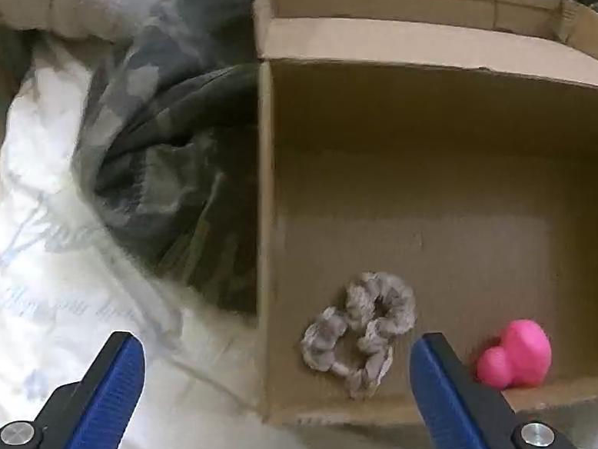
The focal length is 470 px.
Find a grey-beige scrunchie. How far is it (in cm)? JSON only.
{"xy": [360, 332], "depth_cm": 28.9}
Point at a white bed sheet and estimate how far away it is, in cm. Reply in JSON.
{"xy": [37, 274], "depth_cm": 32.3}
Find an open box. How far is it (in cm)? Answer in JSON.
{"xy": [475, 182], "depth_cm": 33.1}
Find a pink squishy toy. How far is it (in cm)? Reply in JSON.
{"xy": [515, 355], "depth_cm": 25.4}
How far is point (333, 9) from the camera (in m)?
0.387
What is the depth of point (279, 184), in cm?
33.2
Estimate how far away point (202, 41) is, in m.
0.385
